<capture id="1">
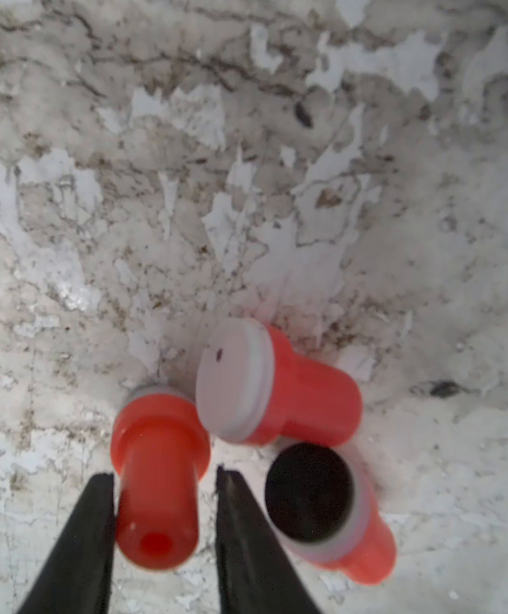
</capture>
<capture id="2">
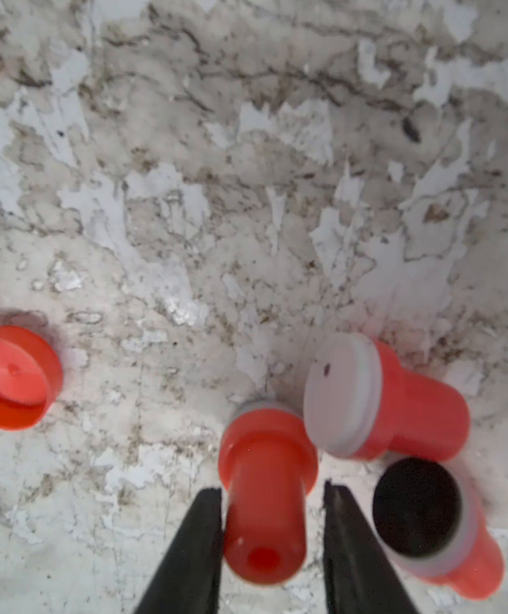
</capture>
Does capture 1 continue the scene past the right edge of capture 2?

Yes

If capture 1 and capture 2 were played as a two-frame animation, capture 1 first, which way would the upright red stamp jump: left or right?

Right

